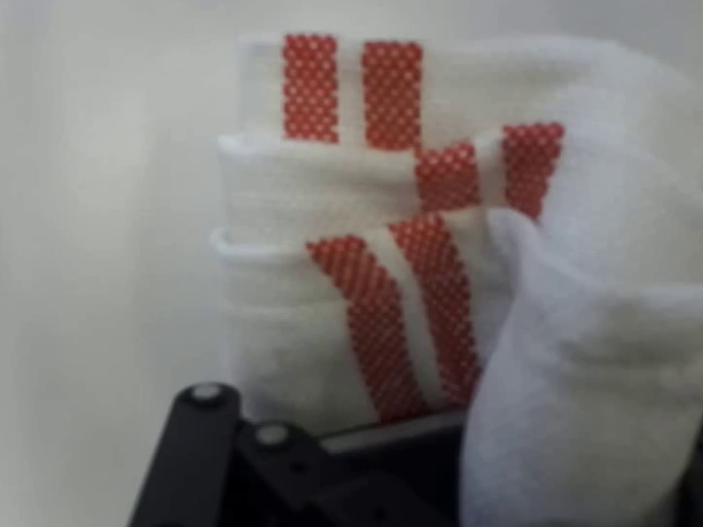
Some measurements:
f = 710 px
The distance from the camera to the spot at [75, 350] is 17cm.
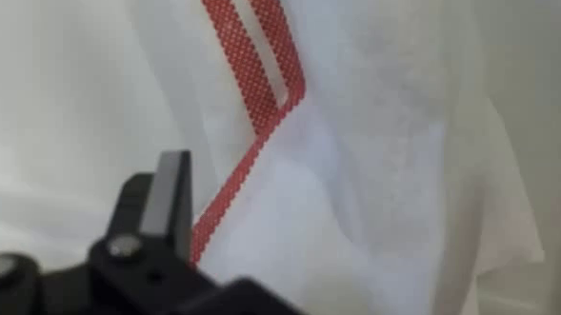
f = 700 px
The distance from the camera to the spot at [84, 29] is 24cm.
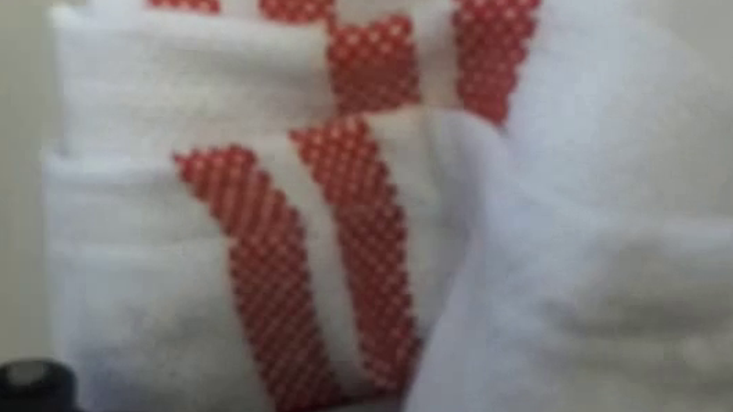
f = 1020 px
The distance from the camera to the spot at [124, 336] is 13cm.
